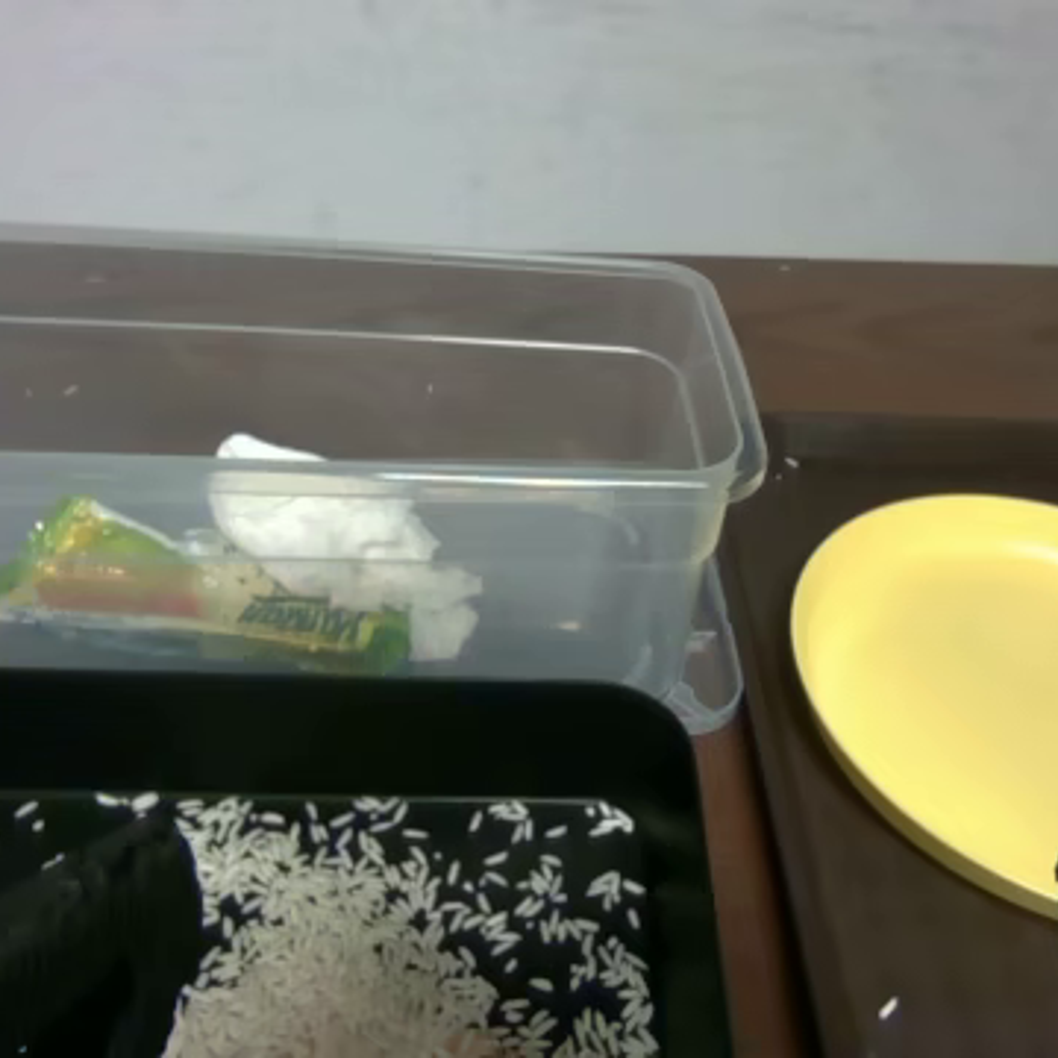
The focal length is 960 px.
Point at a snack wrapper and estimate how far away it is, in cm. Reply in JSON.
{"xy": [101, 583], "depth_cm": 24.9}
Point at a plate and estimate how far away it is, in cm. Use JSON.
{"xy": [1053, 680], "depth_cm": 32.9}
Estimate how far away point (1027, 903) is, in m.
0.258
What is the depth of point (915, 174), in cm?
58.7
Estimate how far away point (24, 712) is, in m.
0.245
